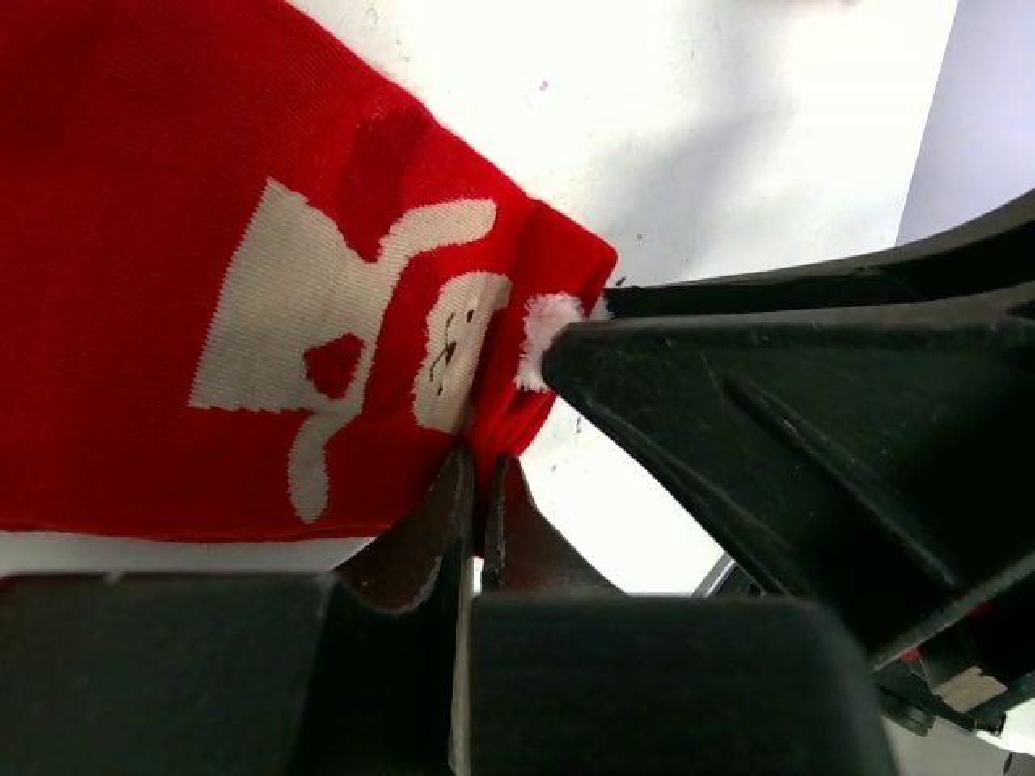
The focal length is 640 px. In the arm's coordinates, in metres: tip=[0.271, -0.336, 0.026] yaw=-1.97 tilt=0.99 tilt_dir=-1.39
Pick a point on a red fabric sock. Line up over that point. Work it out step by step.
Red fabric sock: at (267, 278)
Where the gripper would land: (490, 467)
Offset right in the image ≈ -0.046 m
Offset up in the image ≈ 0.053 m
Image right, in the arm's axes = (cos(yaw), sin(yaw)) = (cos(-1.97), sin(-1.97)) = (-0.389, -0.921)
Image up, in the arm's axes = (-sin(yaw), cos(yaw)) = (0.921, -0.389)
Move = offset right × image right + offset up × image up = -0.046 × (-0.389, -0.921) + 0.053 × (0.921, -0.389) = (0.067, 0.022) m
Target = tip + move = (0.271, -0.336) + (0.067, 0.022) = (0.338, -0.314) m
Length of the move = √(0.067² + 0.022²) = 0.071 m
Lined up already (within 0.02 m)? 0.071 ≥ 0.02, so no
